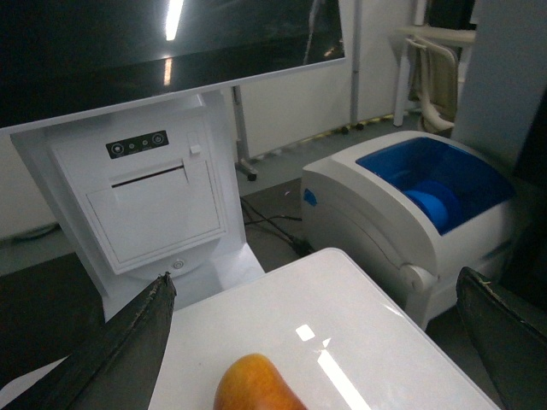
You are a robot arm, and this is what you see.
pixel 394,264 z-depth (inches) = 14
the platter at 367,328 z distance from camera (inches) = 13
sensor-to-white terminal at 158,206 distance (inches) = 13
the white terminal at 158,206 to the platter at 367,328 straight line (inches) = 9
